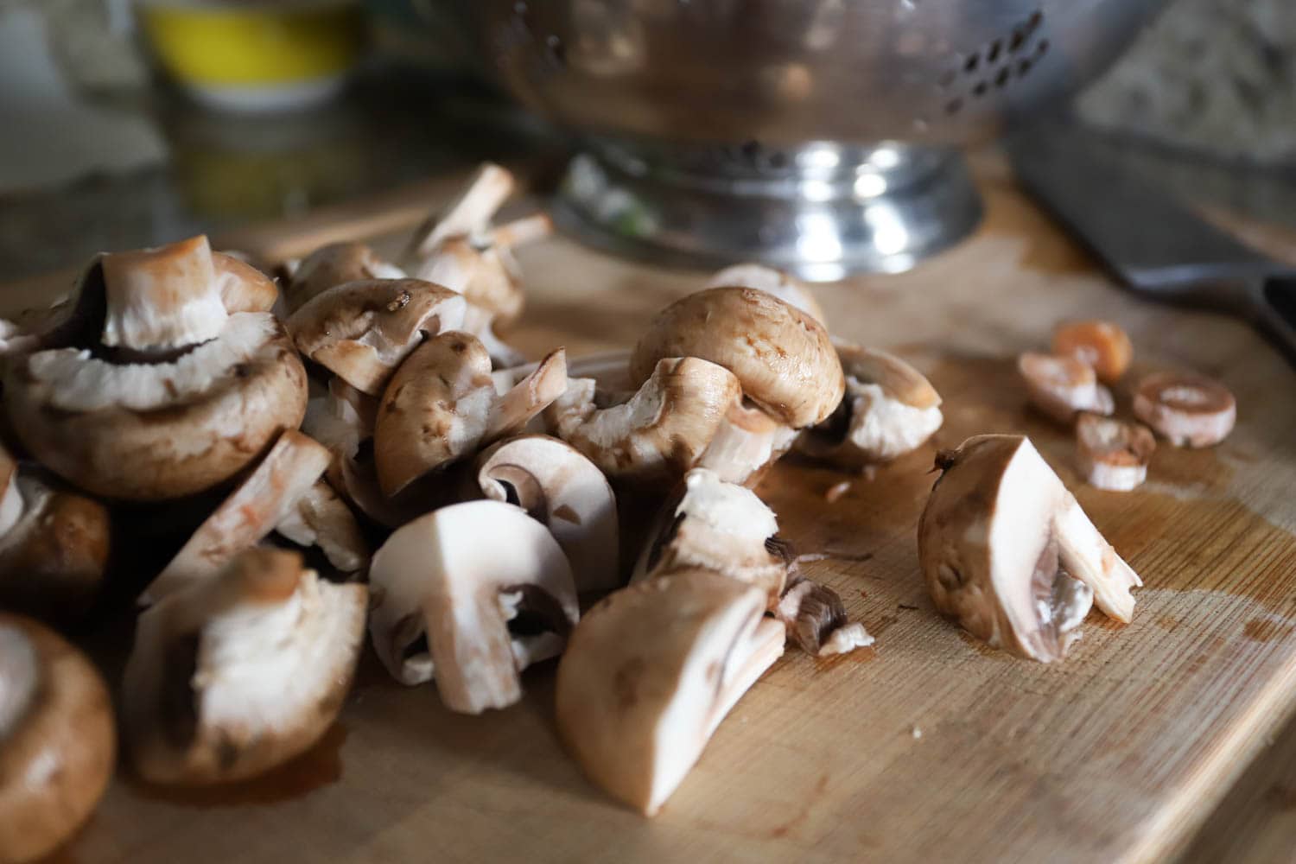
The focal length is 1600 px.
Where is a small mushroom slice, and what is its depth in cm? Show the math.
Location: (660, 679)
Edges: (585, 772), (735, 581)
Size in pixels = sqrt((735 - 585)**2 + (772 - 581)**2) = 243 px
True size ~ 3.7 cm
Depth = focal length * true size / size in pixels = 1600 * 3.7 / 243 = 24.4 cm
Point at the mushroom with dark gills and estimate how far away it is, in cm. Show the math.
Location: (1016, 549)
Edges: (941, 454), (1076, 635)
Size in pixels = sqrt((1076 - 941)**2 + (635 - 454)**2) = 226 px
True size ~ 3.9 cm
Depth = focal length * true size / size in pixels = 1600 * 3.9 / 226 = 27.6 cm
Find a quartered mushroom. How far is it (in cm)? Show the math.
Location: (238, 669)
Edges: (132, 759), (358, 583)
Size in pixels = sqrt((358 - 132)**2 + (759 - 583)**2) = 286 px
True size ~ 4.3 cm
Depth = focal length * true size / size in pixels = 1600 * 4.3 / 286 = 24.1 cm
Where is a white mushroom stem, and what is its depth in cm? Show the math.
Location: (162, 297)
Edges: (108, 310), (219, 284)
Size in pixels = sqrt((219 - 108)**2 + (310 - 284)**2) = 114 px
True size ~ 1.9 cm
Depth = focal length * true size / size in pixels = 1600 * 1.9 / 114 = 26.7 cm
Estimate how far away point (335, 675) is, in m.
0.25
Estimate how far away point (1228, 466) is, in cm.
33.7
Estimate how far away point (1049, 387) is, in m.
0.35
